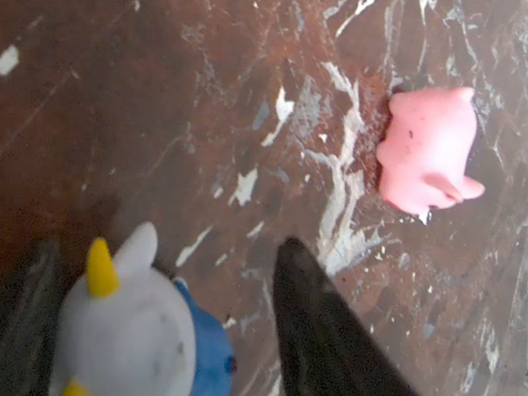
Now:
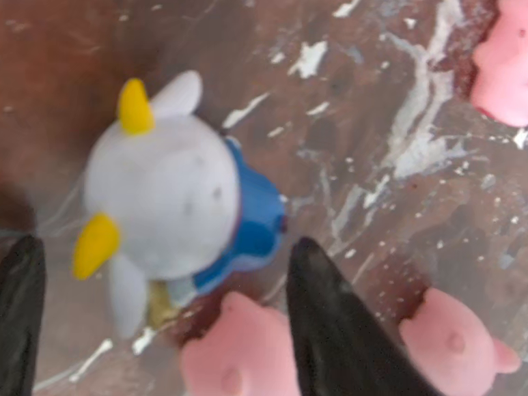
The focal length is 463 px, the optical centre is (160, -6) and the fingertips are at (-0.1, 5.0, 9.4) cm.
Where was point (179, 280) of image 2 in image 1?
out of view
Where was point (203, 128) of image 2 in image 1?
[162, 280]
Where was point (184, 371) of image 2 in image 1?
out of view
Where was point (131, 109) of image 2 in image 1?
[97, 271]
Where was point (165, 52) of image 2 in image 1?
[122, 209]
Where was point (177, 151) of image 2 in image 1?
[142, 310]
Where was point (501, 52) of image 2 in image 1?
[397, 152]
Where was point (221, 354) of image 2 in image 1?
out of view
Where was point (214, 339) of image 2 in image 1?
out of view
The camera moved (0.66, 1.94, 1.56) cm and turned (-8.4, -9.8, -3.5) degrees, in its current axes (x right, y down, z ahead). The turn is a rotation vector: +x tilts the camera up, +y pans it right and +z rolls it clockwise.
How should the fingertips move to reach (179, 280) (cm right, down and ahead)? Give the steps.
Match in image 1: out of view, so can't triangulate
Estimated depth ≈ 8.5 cm
Right of the camera ≈ 0.3 cm
Down from the camera ≈ 4.9 cm
Offset = (right, down, depth) − fingertips = (0.3, 4.9, 8.5) − (-0.1, 5.0, 9.4) = (0.4, -0.1, -0.9) cm
Would the fingertips close on that exact spot? yes
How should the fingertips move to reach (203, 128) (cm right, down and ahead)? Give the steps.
Match in image 1: (162, 280)
Lens distortion: small, but non-square pixels can throw off triangulation
Estimated depth ≈ 8.9 cm
Right of the camera ≈ 0.8 cm
Down from the camera ≈ 2.4 cm
Offset = (right, down, depth) − fingertips = (0.8, 2.4, 8.9) − (-0.1, 5.0, 9.4) = (0.9, -2.6, -0.5) cm
Would the fingertips close on that exact spot? no
